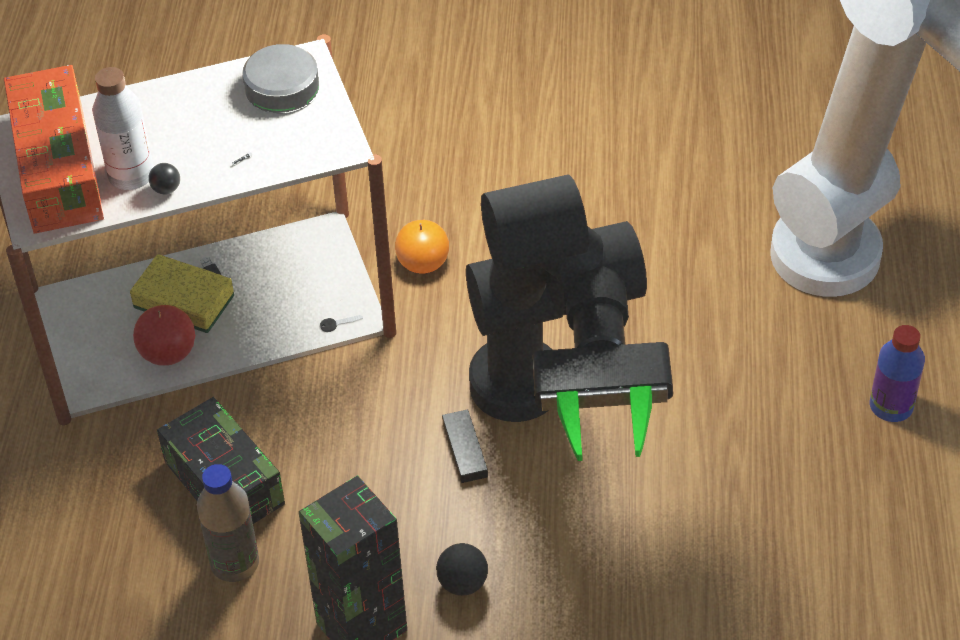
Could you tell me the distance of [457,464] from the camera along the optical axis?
2261 mm

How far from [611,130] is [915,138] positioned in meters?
0.400

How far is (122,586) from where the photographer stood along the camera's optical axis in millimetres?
2183

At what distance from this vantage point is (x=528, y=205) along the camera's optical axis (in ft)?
6.515

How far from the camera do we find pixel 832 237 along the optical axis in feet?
7.681

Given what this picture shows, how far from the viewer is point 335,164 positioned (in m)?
2.180

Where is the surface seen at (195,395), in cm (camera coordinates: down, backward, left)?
(9.0, -235.5, 33.9)

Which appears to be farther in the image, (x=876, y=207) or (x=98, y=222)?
(x=876, y=207)

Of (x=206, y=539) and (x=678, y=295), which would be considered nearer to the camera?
(x=206, y=539)

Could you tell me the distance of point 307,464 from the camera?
228.6 cm

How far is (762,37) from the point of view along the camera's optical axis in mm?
2742

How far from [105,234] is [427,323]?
1.454ft

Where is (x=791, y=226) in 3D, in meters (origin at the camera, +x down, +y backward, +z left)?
(-0.113, -2.394, -0.377)

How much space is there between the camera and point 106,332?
94.93 inches

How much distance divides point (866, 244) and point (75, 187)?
3.186 ft

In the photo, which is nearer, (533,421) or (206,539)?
(206,539)

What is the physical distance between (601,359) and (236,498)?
42.2cm
